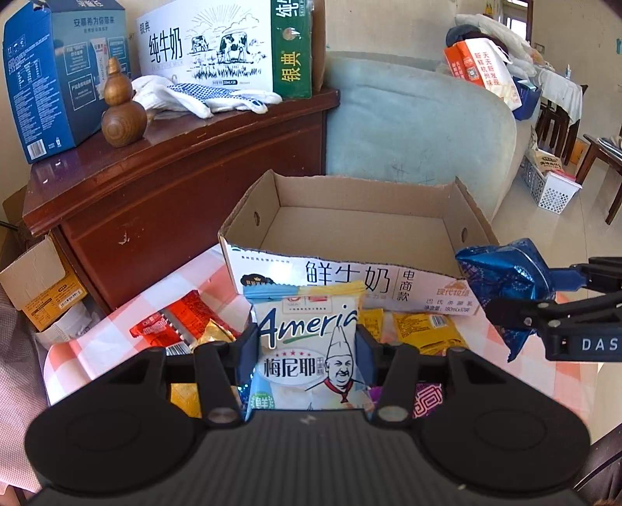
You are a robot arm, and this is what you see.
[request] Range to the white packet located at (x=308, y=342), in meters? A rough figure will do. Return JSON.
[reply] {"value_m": 0.13}
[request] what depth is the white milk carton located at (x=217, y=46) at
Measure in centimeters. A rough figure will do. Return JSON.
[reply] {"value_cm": 33}
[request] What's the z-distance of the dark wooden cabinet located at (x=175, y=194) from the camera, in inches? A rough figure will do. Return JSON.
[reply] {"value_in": 12}
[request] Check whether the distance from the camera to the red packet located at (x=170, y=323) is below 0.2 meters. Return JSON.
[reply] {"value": false}
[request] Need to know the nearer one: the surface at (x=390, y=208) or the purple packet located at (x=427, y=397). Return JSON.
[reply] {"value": "purple packet located at (x=427, y=397)"}
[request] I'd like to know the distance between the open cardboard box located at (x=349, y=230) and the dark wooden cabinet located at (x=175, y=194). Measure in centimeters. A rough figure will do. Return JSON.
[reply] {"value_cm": 24}
